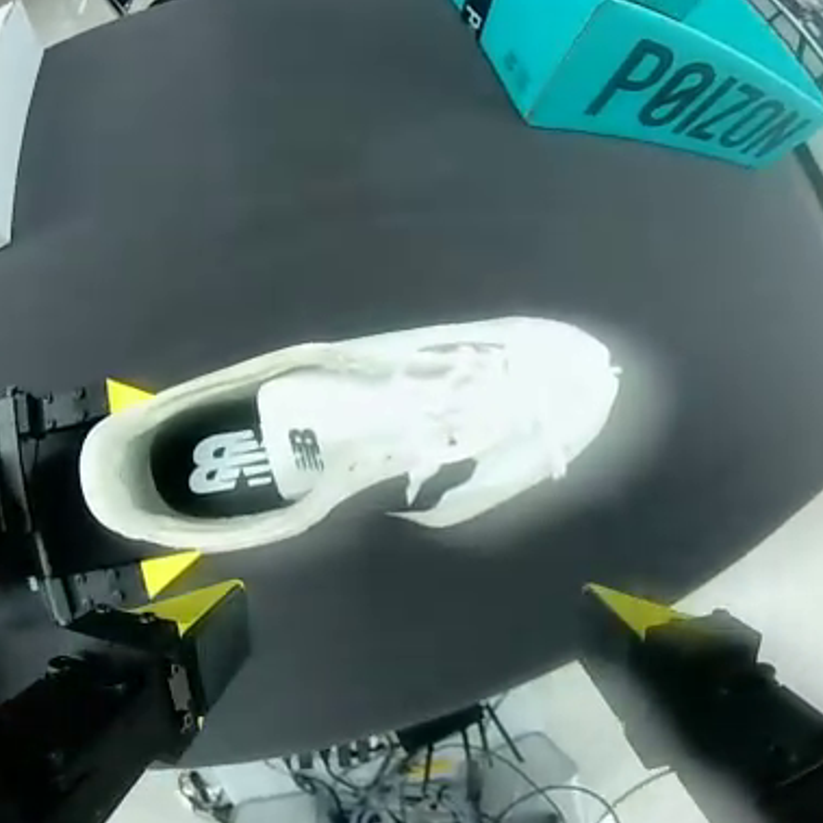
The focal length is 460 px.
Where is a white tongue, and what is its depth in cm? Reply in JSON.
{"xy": [326, 420], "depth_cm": 19.0}
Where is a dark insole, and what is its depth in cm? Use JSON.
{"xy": [209, 463], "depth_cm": 22.0}
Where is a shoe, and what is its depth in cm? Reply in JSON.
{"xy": [461, 411], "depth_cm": 20.5}
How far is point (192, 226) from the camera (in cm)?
26.6
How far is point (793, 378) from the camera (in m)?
0.377
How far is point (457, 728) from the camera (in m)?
0.880
